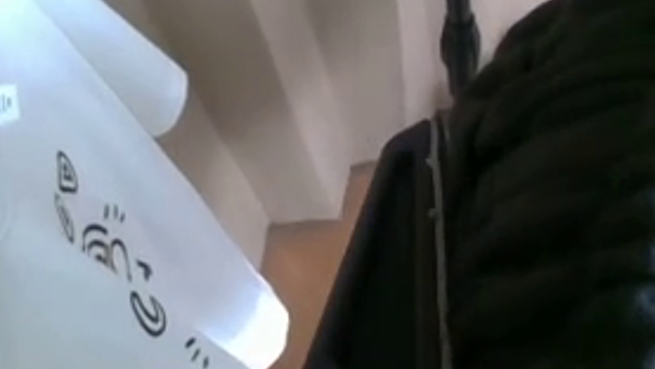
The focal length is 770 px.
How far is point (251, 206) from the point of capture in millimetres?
1418

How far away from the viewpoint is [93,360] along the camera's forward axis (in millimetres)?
469

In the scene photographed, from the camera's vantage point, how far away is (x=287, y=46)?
1134mm

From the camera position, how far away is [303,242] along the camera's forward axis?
1.501 metres

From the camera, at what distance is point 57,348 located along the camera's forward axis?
1.460 feet

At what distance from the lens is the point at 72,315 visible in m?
0.464

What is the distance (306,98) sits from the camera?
4.051ft
